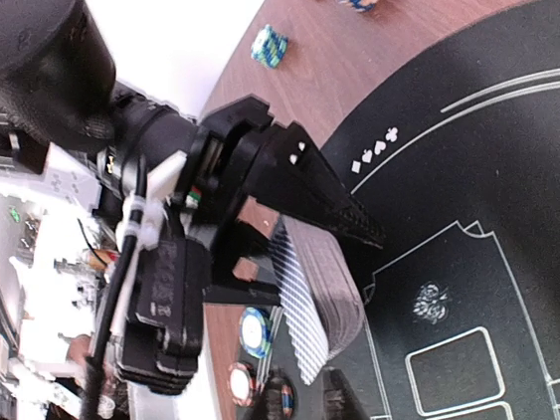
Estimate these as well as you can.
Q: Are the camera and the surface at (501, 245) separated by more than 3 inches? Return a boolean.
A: True
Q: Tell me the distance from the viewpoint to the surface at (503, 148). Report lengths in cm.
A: Approximately 12.7 centimetres
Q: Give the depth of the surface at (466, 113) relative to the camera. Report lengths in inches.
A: Approximately 5.8 inches
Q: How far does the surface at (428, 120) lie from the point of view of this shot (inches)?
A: Approximately 6.6 inches
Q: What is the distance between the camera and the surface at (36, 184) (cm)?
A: Approximately 36.3 centimetres
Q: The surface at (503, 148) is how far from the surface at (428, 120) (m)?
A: Approximately 0.050 metres
